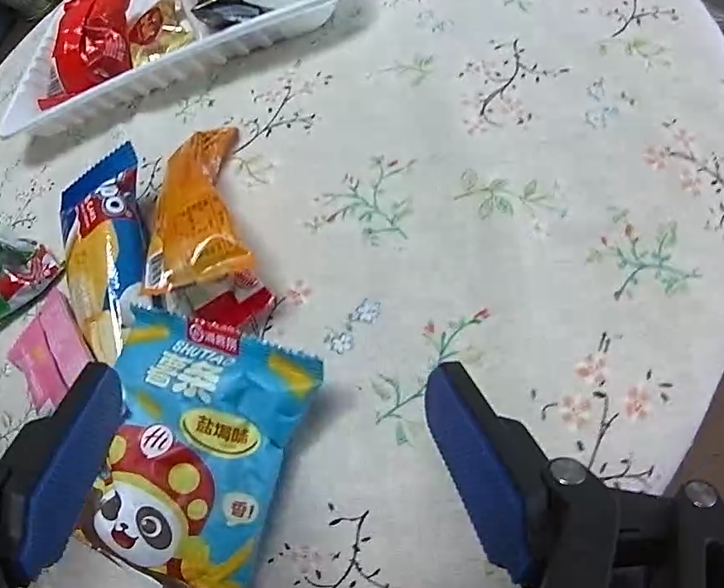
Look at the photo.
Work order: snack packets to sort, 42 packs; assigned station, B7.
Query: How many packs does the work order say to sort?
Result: The work order says to sort 42 packs.
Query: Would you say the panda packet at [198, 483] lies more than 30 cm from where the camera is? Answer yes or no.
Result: No.
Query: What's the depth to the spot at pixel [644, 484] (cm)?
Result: 13.1 cm.
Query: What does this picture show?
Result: A gripper with two jaws is held over a cloth-covered table where several colourful snack packets lie near a white plastic tray.
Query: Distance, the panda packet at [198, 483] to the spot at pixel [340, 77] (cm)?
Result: 20.0 cm.
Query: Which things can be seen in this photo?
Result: Snack packets, a white tray holding more packets, a tablecloth and two gripper jaws are in view.
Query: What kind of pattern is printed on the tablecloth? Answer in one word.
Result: Floral
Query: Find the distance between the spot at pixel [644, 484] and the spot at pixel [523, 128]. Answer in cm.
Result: 14.3 cm.
